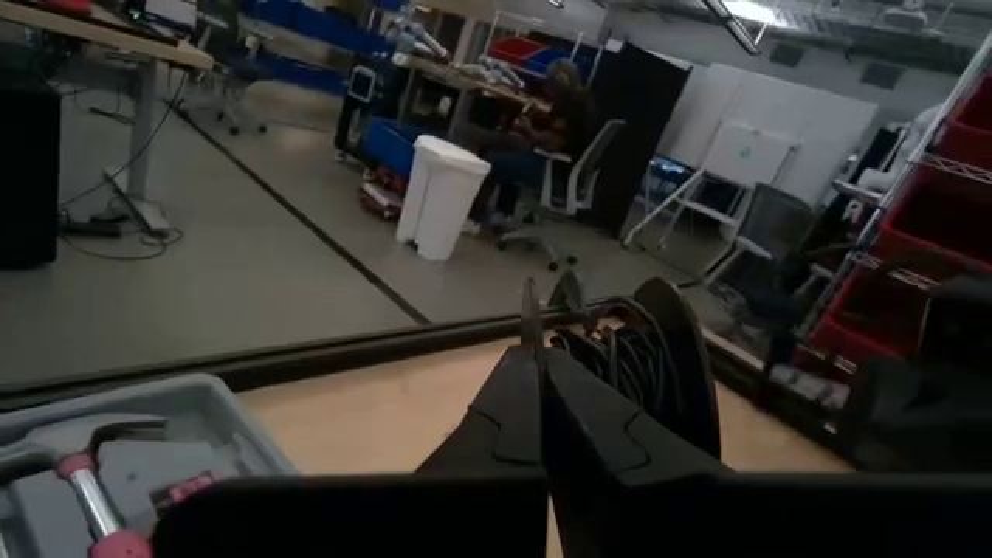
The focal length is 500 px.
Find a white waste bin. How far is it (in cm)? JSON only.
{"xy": [450, 172], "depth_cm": 277.8}
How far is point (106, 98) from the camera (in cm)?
217.0
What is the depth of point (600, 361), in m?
0.126
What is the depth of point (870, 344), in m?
1.563
